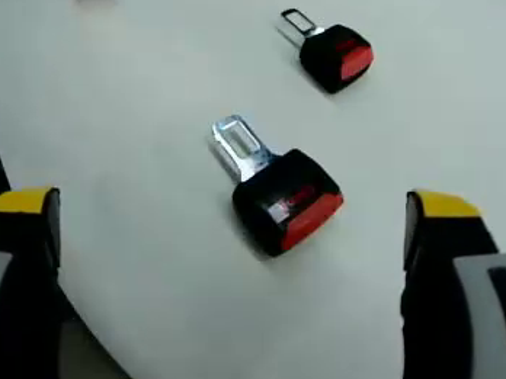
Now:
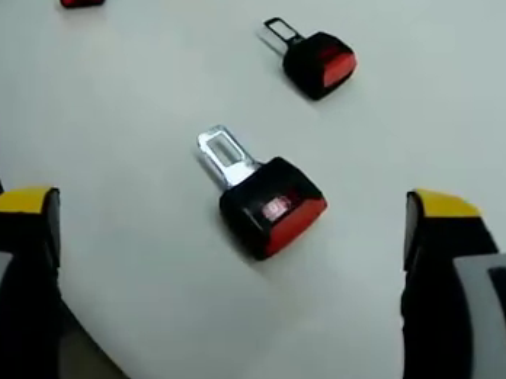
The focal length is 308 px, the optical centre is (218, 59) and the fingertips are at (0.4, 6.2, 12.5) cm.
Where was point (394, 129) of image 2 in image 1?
[409, 125]
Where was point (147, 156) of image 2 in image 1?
[158, 146]
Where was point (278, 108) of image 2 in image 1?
[294, 99]
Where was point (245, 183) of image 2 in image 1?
[260, 176]
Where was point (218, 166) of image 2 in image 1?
[233, 157]
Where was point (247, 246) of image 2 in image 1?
[260, 242]
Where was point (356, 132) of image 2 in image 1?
[373, 127]
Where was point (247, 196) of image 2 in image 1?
[263, 190]
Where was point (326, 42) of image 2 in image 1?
[343, 35]
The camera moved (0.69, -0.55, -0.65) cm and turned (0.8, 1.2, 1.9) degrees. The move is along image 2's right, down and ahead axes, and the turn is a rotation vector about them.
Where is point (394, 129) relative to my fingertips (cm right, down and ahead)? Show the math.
Match in image 1: (409, 125)
Lens distortion: too large to triangulate
Depth by eye ≈ 21.8 cm
Right of the camera ≈ 14.4 cm
Down from the camera ≈ 5.8 cm
Offset = (right, down, depth) − fingertips = (14.4, 5.8, 21.8) − (0.4, 6.2, 12.5) = (14.0, -0.4, 9.3) cm
Between the fingers? no
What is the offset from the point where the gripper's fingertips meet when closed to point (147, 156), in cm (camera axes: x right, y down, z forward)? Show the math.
Match in image 1: (158, 146)
Lens distortion: small
With the camera's turn undone = (158, 146) rotated by (-0.8, -1.2, -1.9) degrees = (154, 153)
Parallax in x = 154 − 147 = 7 px, too small to triangulate
Depth by eye ≈ 19.5 cm
Right of the camera ≈ -4.8 cm
Down from the camera ≈ 6.5 cm
Offset = (right, down, depth) − fingertips = (-4.8, 6.5, 19.5) − (0.4, 6.2, 12.5) = (-5.2, 0.3, 7.0) cm
Between the fingers? no
